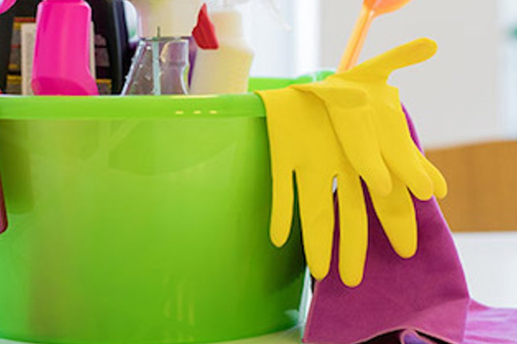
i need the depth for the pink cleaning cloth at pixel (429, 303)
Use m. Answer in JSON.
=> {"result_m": 1.34}
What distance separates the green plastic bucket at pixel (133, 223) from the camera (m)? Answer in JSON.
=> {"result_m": 1.29}
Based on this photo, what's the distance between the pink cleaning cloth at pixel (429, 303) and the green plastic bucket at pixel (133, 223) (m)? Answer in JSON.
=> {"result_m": 0.25}
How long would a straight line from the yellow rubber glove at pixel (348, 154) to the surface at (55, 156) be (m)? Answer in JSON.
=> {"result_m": 0.23}
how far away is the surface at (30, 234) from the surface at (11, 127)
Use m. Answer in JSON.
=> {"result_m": 0.09}
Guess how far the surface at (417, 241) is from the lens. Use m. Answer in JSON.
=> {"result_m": 1.35}
